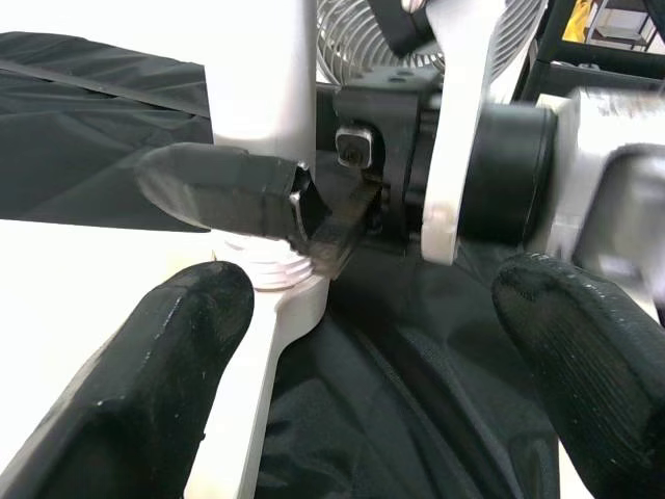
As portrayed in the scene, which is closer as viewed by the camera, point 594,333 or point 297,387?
point 594,333

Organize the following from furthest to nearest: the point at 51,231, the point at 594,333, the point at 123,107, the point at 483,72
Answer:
the point at 123,107
the point at 51,231
the point at 483,72
the point at 594,333

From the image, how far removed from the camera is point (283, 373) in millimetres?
175

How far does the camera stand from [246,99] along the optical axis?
127 mm

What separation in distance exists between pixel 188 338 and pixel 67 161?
27.4cm

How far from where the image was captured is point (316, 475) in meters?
0.145

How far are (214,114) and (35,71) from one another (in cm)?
37.3

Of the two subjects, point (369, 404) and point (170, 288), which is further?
point (369, 404)

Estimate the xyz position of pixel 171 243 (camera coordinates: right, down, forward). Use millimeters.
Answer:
(-87, 0, 220)

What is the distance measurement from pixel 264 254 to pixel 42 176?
20.2 centimetres

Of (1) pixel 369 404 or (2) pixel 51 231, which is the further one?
(2) pixel 51 231

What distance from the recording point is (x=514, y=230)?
12.0 centimetres

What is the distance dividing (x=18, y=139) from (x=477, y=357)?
13.14 inches

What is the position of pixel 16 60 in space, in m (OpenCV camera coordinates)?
(-0.316, -0.179, 0.412)

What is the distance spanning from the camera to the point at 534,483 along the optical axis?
15.2 cm

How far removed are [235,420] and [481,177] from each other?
0.120 metres

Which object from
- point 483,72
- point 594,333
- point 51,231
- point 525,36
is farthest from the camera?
point 525,36

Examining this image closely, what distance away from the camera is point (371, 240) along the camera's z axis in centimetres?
14.3

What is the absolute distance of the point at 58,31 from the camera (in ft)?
1.677

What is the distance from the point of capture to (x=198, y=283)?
0.262 ft

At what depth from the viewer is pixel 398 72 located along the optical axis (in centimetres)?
13.3

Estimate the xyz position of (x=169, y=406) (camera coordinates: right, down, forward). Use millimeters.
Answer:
(-25, 24, 63)

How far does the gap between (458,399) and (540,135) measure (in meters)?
0.110
